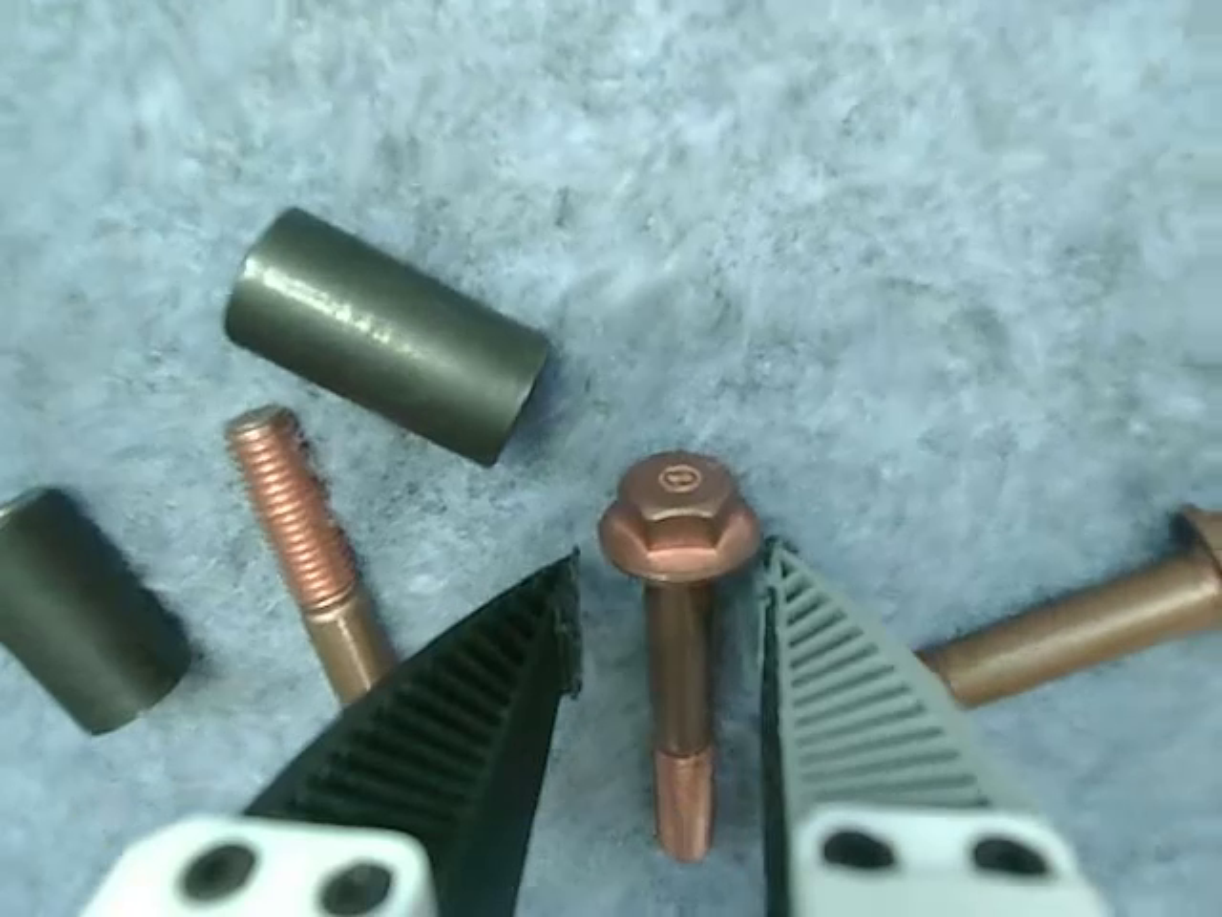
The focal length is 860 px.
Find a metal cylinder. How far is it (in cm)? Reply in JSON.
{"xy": [329, 306], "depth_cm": 9.5}
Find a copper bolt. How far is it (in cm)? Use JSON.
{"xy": [1169, 600], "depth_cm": 11.1}
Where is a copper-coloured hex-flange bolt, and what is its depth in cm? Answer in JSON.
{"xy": [312, 549], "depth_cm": 11.9}
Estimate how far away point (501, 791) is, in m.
0.094
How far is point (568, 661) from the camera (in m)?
0.123
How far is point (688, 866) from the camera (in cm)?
15.1
